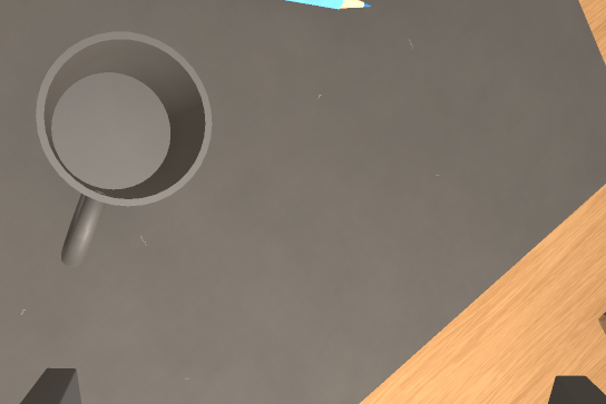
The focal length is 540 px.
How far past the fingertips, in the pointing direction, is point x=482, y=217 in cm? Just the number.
29.8
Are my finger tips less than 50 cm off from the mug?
Yes.
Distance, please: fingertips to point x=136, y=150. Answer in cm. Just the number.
24.2
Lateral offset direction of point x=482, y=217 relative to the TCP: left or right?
right
